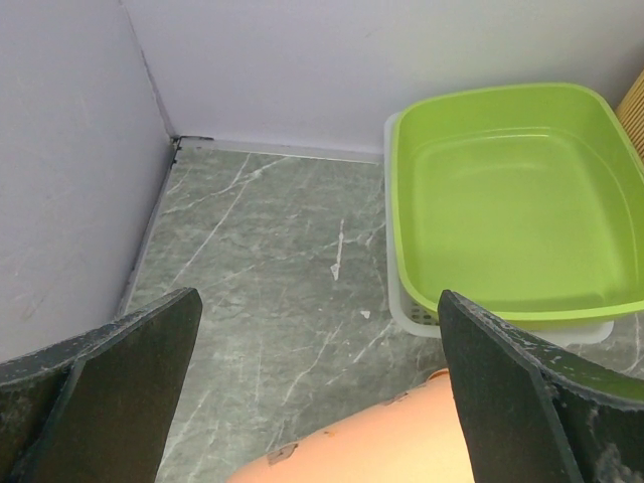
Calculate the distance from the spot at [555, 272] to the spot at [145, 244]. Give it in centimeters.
About 56.3 centimeters apart.

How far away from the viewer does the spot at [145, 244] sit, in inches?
About 25.7 inches from the camera.

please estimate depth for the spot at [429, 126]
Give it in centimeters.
Depth: 64.4 centimeters.

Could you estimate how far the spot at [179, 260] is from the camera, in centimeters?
About 63.8 centimeters.

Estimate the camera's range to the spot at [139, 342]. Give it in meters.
It's about 0.105 meters away.

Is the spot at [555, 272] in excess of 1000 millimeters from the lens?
No

